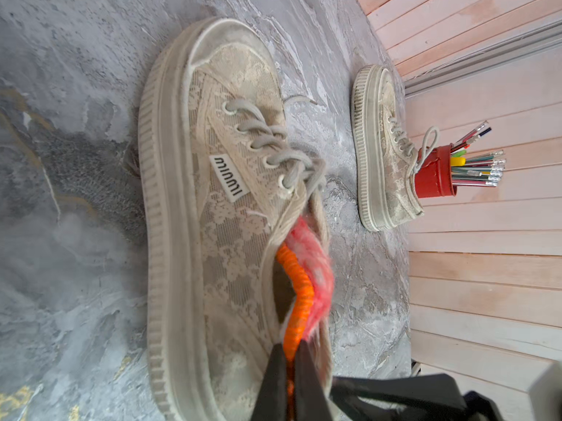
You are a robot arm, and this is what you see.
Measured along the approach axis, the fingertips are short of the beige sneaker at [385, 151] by 30.3 cm.
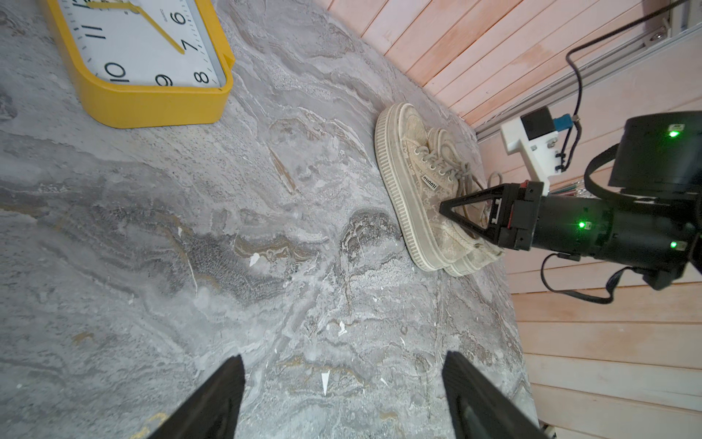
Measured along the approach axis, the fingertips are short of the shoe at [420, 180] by 28.3 cm.
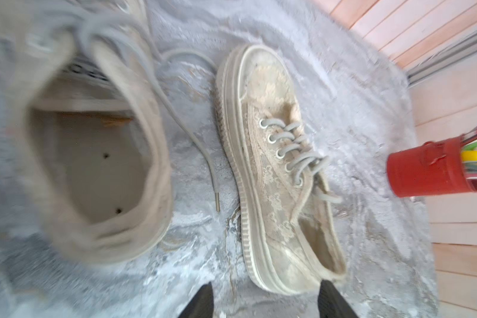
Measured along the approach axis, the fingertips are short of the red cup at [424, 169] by 25.3 cm.
